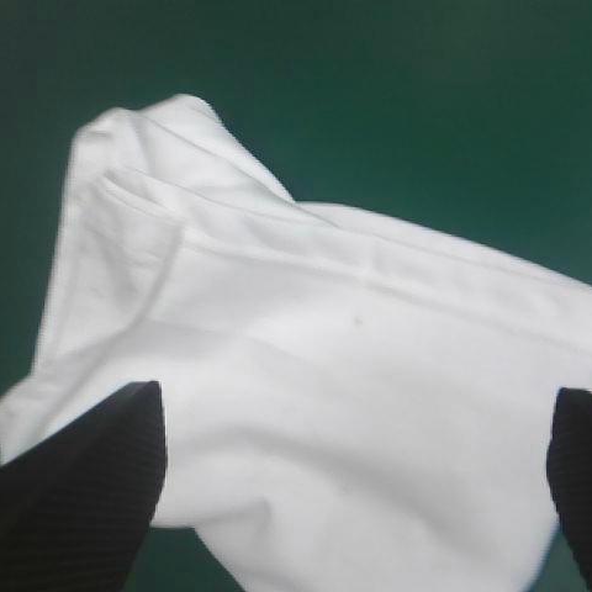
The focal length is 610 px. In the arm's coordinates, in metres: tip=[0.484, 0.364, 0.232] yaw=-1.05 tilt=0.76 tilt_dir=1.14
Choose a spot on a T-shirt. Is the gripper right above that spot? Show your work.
T-shirt: at (329, 371)
Going straight down, the gripper lands at: (514, 424)
Gap right in the image ≈ -0.076 m
Gap up in the image ≈ 0.020 m
Image right, in the arm's axes = (cos(yaw), sin(yaw)) = (cos(-1.05), sin(-1.05)) = (0.498, -0.867)
Image up, in the arm's axes = (-sin(yaw), cos(yaw)) = (0.867, 0.498)
Move = gap right · image right + gap up · image up = -0.076 · (0.498, -0.867) + 0.020 · (0.867, 0.498) = (-0.021, 0.076) m
Goal = tip + move = (0.484, 0.364) + (-0.021, 0.076) = (0.463, 0.440) m
Distance to move = √((-0.021)² + 0.076²) = 0.079 m
Lined up (within 0.02 m)? 0.079 ≥ 0.02, so no
